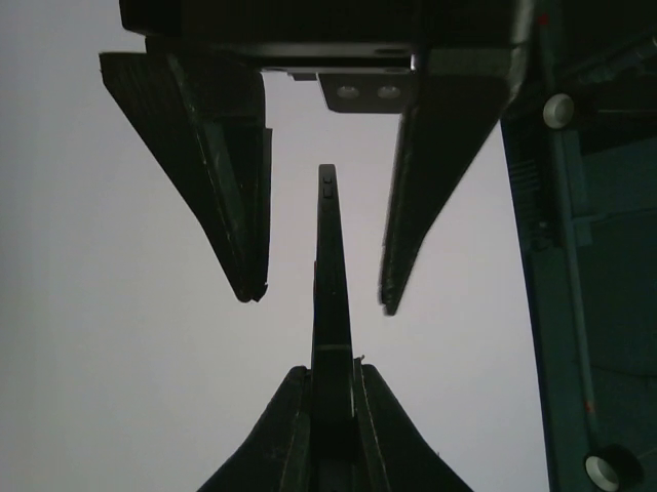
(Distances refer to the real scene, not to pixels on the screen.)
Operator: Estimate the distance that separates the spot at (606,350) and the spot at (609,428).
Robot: 0.37 m
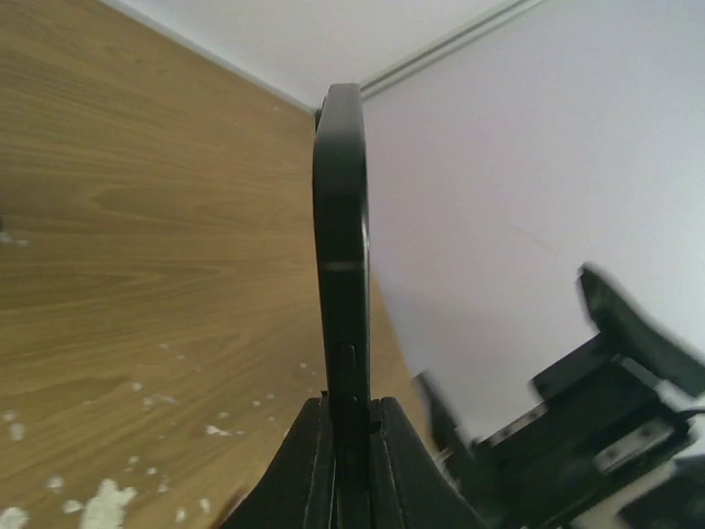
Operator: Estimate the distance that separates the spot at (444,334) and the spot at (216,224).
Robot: 0.54 m
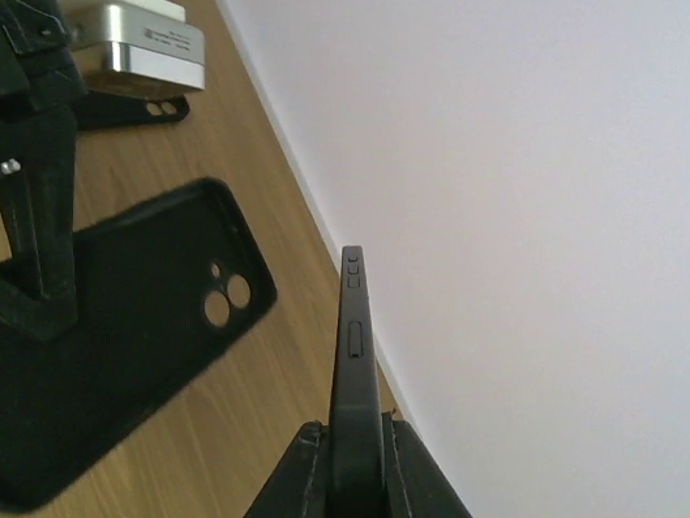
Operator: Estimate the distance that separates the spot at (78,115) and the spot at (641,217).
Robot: 0.47 m
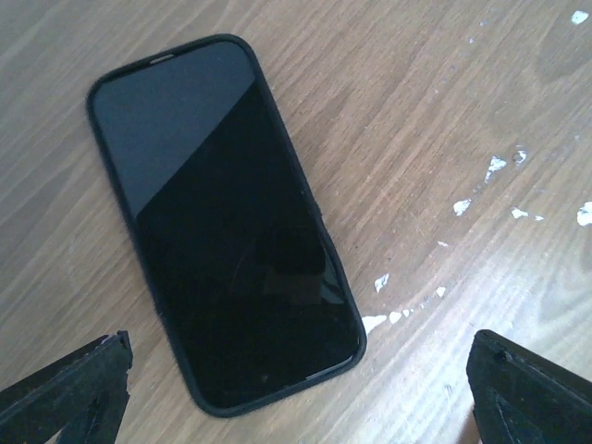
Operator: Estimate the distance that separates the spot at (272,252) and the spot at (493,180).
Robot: 0.10 m
